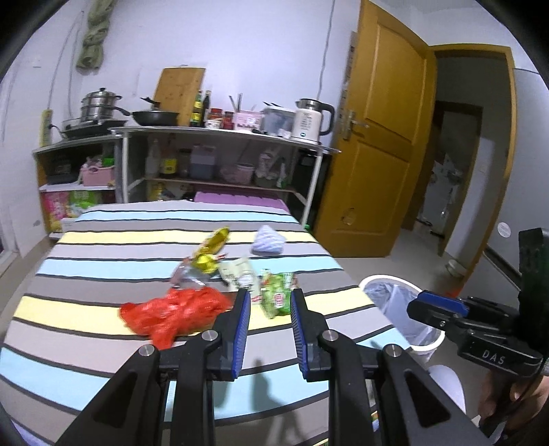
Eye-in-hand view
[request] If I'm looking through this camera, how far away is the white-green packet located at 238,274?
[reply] roughly 0.314 m
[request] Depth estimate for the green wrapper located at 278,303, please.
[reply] roughly 0.259 m
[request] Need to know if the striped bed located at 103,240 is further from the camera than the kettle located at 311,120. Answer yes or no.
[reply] no
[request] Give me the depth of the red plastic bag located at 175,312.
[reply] roughly 0.193 m
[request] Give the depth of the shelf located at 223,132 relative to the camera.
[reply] roughly 0.871 m
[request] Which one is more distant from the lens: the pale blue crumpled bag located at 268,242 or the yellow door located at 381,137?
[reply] the yellow door
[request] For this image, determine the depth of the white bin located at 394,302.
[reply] roughly 0.481 m
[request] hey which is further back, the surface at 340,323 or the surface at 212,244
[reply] the surface at 212,244
